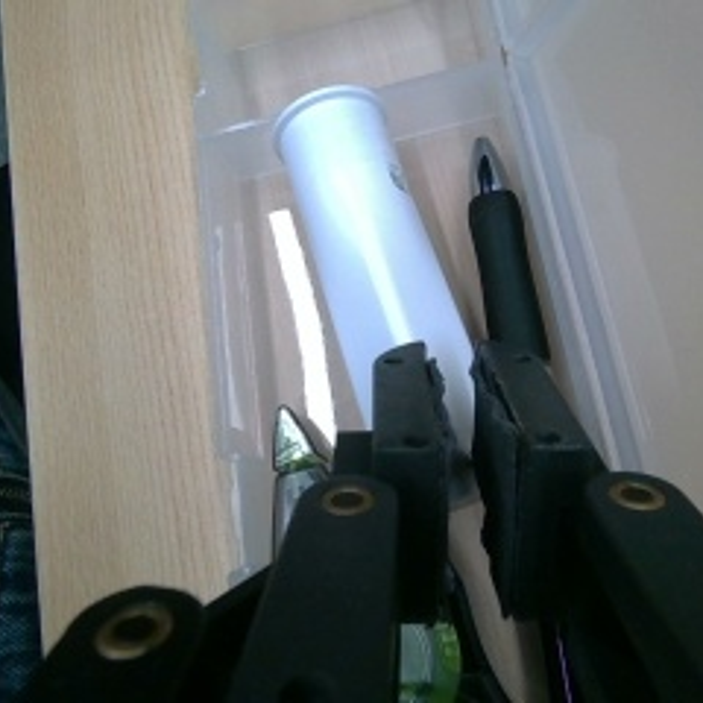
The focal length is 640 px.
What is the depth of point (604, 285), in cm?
13.7
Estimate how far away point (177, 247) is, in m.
0.160
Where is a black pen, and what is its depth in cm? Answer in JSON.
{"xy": [505, 270], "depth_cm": 13.8}
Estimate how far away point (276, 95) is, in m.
0.167
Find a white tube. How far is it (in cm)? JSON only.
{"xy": [370, 244], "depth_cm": 11.7}
